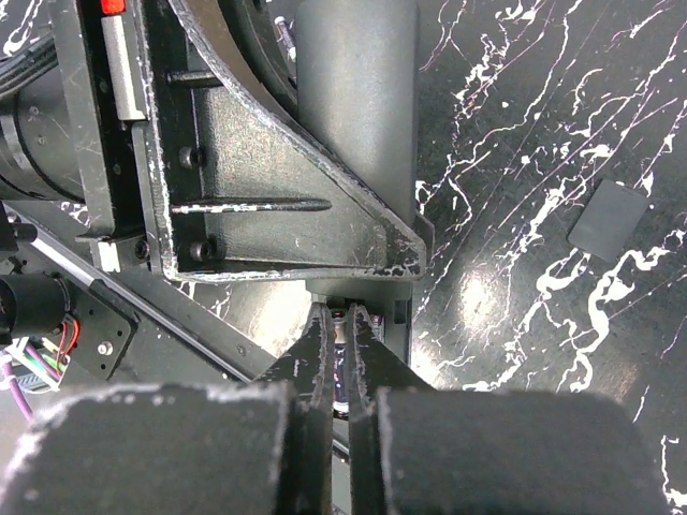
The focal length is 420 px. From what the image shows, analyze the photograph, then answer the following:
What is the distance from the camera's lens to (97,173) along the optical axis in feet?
0.409

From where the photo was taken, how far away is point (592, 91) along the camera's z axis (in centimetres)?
32.7

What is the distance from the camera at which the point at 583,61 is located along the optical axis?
329 millimetres

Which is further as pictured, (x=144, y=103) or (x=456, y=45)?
(x=456, y=45)

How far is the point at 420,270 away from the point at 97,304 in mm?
405

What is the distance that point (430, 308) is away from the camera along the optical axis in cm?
35.6

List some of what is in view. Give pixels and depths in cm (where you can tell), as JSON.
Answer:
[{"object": "small flat black rectangle", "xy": [608, 217], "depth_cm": 32.2}, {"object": "remote", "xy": [360, 129], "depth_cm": 12.7}, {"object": "bluish-purple battery", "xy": [339, 359]}]

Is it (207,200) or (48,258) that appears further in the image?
(48,258)

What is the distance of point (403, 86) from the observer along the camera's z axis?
0.123 meters

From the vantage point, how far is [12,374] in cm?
45.6

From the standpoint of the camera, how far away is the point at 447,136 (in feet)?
1.158

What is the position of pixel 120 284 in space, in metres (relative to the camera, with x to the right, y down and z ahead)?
(-0.236, 0.024, 0.435)

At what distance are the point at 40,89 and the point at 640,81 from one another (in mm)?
383

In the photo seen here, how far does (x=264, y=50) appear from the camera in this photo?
14.7 cm

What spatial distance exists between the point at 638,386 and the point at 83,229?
0.534m

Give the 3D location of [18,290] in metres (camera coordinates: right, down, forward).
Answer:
(-0.303, 0.026, 0.383)

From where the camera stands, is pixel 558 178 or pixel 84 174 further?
pixel 558 178

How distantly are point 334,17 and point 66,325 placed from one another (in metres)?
0.441
